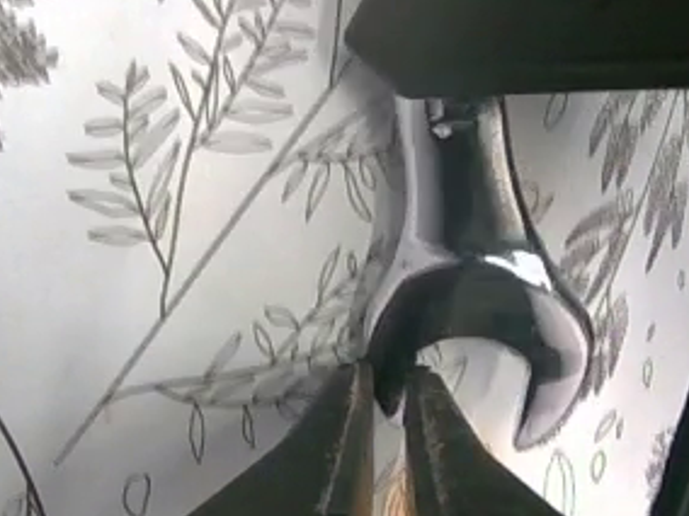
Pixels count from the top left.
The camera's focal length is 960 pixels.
Less than 7 cm between the lens and the silver open-ended wrench near (x=481, y=282)?
A) No
B) Yes
A) No

Give the depth of the point at (x=61, y=195) relative to the camera.
A) 12.1 cm
B) 4.1 cm
C) 20.8 cm
D) 7.0 cm
A) 12.1 cm

Which of the point at (x=593, y=371) and the point at (x=445, y=274) is at the greater distance from the camera?
A) the point at (x=445, y=274)
B) the point at (x=593, y=371)
B) the point at (x=593, y=371)

The point at (x=629, y=476) vs the point at (x=78, y=44): is the first one nearer the camera?
A) Yes
B) No
B) No

Where along the depth axis is the point at (x=585, y=461), counting from the camera?
A) 18.7 cm
B) 8.6 cm
C) 4.0 cm
A) 18.7 cm

Please tell me the depth of the point at (x=268, y=122) as seen from the camera.
A) 21.0 cm
B) 13.3 cm
C) 33.1 cm
B) 13.3 cm

